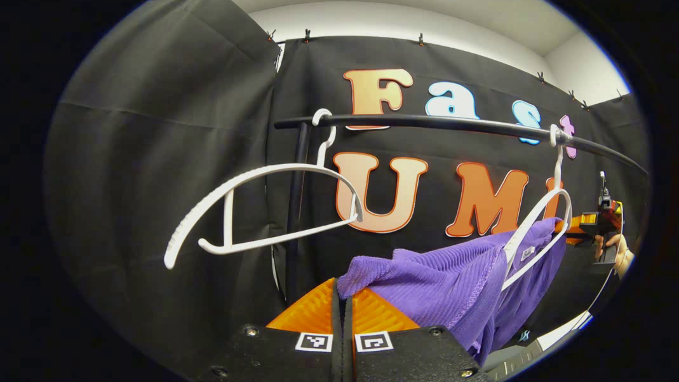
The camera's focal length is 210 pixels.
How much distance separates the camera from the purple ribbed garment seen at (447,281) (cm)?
Roughly 11.7 cm.

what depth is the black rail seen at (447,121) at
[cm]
Roughly 19.8 cm.

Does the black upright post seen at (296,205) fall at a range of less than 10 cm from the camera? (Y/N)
N.

